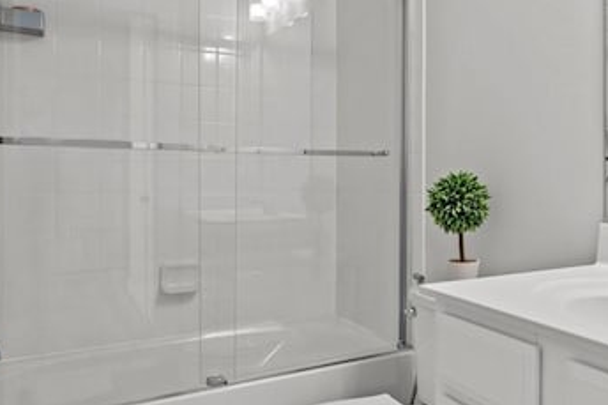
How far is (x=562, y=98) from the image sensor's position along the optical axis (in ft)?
4.63

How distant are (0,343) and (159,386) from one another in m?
0.52

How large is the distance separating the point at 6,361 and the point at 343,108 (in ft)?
4.56

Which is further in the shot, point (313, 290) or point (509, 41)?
point (313, 290)

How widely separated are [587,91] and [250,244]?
126 centimetres

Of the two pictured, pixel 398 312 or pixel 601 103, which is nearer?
pixel 601 103

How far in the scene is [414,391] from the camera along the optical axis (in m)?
1.97

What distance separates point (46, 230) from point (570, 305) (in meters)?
1.65

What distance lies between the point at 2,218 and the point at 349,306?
1.19m

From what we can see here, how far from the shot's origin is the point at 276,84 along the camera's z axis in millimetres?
2132

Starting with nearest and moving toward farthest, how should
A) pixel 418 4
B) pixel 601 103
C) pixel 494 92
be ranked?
pixel 601 103 < pixel 494 92 < pixel 418 4

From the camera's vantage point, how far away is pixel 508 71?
1.57 metres

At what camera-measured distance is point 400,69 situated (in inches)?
81.9

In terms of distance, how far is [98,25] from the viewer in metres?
2.05

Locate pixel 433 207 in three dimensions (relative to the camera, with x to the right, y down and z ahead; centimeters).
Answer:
(38, 2, 158)

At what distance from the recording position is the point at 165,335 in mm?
2019

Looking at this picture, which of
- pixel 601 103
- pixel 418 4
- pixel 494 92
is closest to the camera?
pixel 601 103

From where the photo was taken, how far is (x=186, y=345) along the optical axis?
1958 millimetres

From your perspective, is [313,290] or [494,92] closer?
[494,92]

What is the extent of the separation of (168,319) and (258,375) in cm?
40

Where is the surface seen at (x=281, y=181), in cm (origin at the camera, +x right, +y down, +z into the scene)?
(-7, -8, 214)

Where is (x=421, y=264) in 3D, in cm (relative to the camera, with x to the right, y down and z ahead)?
(43, 22, 199)

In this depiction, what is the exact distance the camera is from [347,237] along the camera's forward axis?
2173mm
